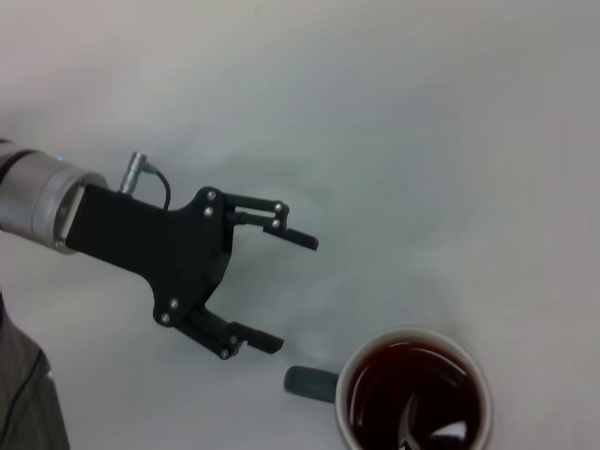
By what amount is pixel (181,15) deeper than pixel (517,397) in m?
0.167 m
How far back from pixel (369,313) is pixel (106,150) along the optical axis in m?
0.090 m
Along the viewing direction, how far away is pixel (31,71) in m?
0.542 m
How far off is pixel (256,77) from whoever took this picture in m?
0.496 m
Please estimate how far pixel (517,397) lies from pixel (106,150). [m]
0.377 m
What is the distance between the camera and pixel (10,307) in m?
0.456 m
